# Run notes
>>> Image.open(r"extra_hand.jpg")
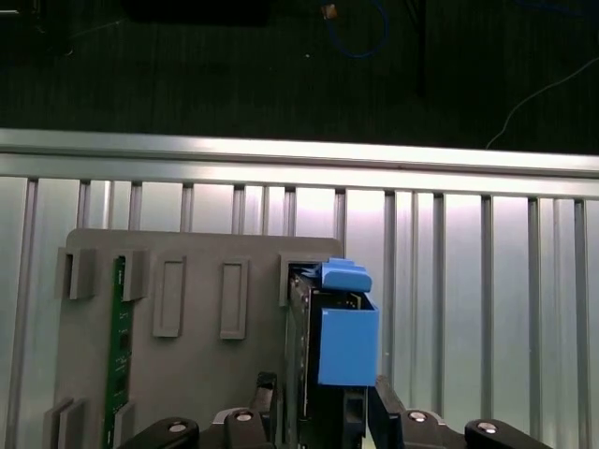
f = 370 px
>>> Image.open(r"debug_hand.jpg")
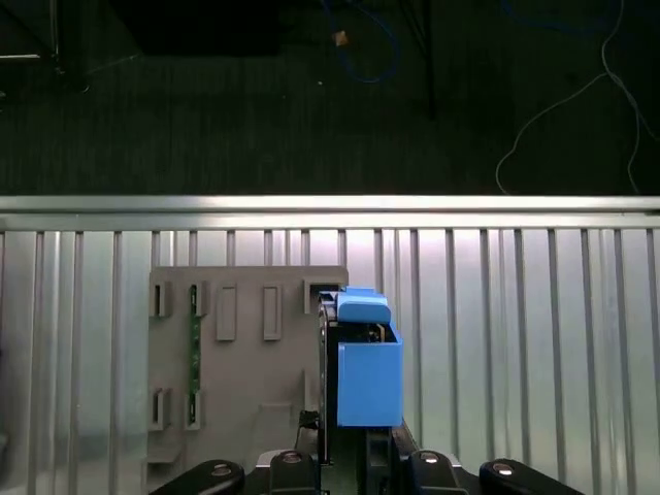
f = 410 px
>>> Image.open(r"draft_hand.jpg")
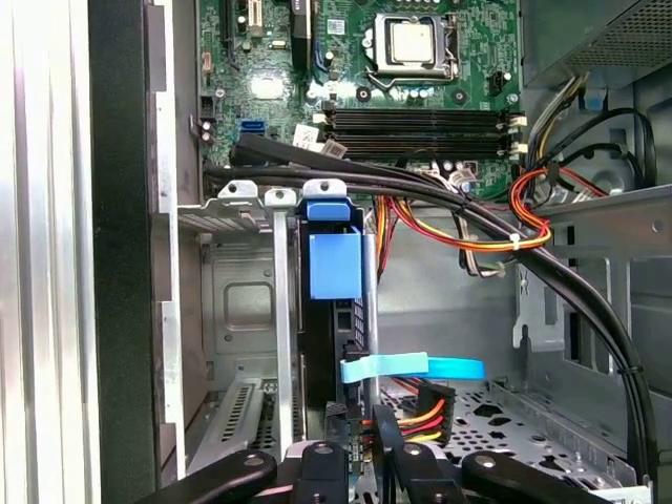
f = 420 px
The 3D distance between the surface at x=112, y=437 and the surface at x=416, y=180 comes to 20.4 cm.
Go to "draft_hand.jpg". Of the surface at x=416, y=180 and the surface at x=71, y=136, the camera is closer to the surface at x=416, y=180.
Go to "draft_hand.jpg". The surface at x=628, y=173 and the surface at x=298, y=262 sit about 32.0 cm from each other.
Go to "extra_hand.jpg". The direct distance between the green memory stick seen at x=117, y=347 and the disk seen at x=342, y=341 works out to 18.7 cm.
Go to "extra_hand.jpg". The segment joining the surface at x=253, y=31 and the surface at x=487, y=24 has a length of 73.9 cm.
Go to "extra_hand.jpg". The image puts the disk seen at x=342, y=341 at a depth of 12.6 cm.
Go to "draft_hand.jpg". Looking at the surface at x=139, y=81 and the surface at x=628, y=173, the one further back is the surface at x=628, y=173.
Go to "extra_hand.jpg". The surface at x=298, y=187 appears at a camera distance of 28.9 cm.
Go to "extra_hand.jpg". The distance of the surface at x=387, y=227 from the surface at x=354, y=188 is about 4.1 cm.
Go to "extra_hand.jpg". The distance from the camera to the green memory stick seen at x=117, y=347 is 24.6 cm.
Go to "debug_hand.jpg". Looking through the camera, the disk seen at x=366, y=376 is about 11.8 cm away.
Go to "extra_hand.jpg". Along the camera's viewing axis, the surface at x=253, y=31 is 110.3 cm out.
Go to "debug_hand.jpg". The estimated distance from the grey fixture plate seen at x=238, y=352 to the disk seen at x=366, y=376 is 32.5 cm.
